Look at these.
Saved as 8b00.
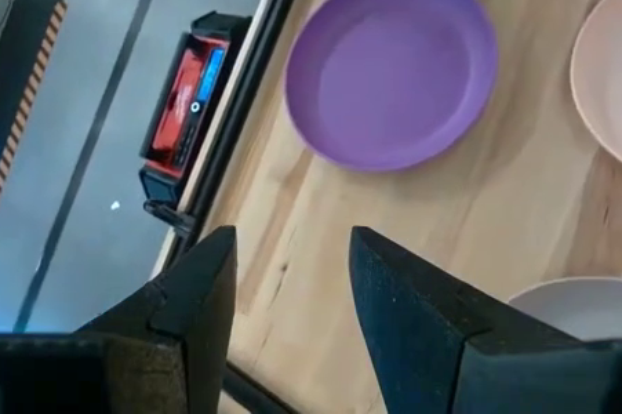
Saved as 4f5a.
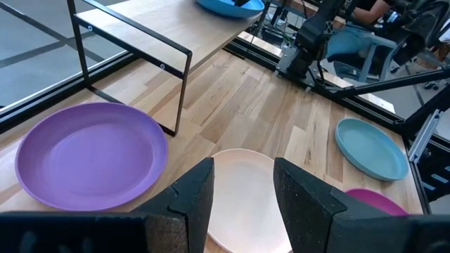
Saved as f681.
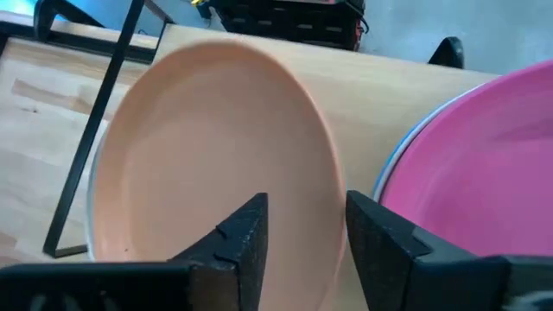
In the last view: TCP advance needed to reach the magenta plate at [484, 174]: 1.8 in
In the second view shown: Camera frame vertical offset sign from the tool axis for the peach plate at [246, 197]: Down
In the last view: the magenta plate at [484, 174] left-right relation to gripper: Right
